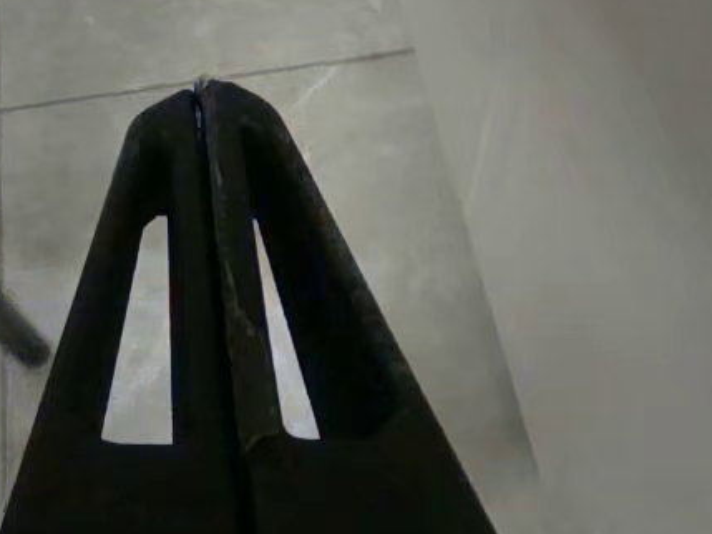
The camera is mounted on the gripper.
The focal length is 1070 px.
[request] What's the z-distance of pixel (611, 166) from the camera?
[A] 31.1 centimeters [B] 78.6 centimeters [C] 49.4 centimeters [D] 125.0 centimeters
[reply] [C]
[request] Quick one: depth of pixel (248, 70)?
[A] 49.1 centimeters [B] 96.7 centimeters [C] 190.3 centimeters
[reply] [B]
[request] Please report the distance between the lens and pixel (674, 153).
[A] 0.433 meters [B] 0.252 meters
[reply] [A]
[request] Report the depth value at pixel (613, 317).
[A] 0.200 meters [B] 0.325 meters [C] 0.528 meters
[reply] [C]
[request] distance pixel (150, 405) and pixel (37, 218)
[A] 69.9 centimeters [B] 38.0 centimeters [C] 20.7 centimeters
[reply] [C]
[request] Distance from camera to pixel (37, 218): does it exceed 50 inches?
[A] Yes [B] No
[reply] [B]
